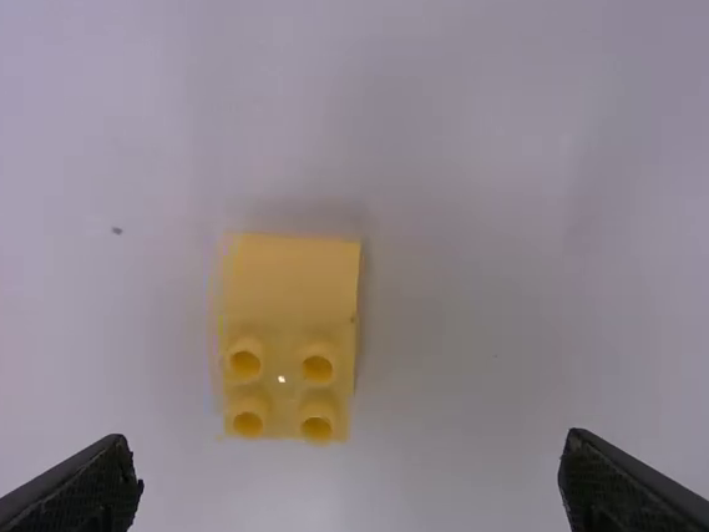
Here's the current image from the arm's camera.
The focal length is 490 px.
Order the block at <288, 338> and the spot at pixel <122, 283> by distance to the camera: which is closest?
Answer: The block at <288, 338>.
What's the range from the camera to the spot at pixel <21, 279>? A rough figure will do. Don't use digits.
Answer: Thirteen centimetres.
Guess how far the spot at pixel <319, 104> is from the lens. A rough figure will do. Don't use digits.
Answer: Eleven centimetres.
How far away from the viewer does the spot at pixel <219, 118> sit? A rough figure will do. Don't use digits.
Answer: Eleven centimetres.
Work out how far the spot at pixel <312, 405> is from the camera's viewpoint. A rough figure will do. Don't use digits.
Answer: Eleven centimetres.
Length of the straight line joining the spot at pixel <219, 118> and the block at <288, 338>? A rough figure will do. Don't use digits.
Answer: Five centimetres.
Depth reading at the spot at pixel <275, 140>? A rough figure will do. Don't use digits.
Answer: Eleven centimetres.
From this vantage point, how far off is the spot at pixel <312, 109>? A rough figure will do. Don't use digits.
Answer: Eleven centimetres.
